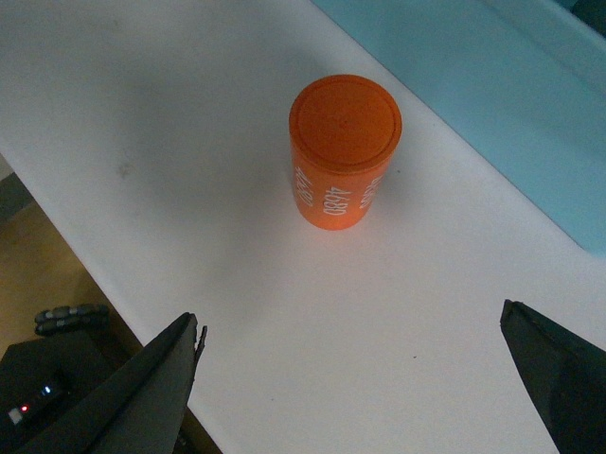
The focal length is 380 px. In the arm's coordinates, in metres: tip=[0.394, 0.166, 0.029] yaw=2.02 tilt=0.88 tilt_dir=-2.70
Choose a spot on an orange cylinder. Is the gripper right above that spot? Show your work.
Orange cylinder: at (346, 120)
Going straight down, the gripper lands at: (315, 345)
Offset right in the image ≈ 0.009 m
Offset up in the image ≈ 0.086 m
Image right, in the arm's axes = (cos(yaw), sin(yaw)) = (cos(2.02), sin(2.02)) = (-0.434, 0.901)
Image up, in the arm's axes = (-sin(yaw), cos(yaw)) = (-0.901, -0.434)
Move = offset right * image right + offset up * image up = 0.009 * (-0.434, 0.901) + 0.086 * (-0.901, -0.434) = (-0.081, -0.029) m
Goal = tip + move = (0.394, 0.166) + (-0.081, -0.029) = (0.313, 0.137) m
Length of the move = sqrt((-0.081)^2 + (-0.029)^2) = 0.086 m
Lined up (within 0.02 m)? 0.086 >= 0.02, so no
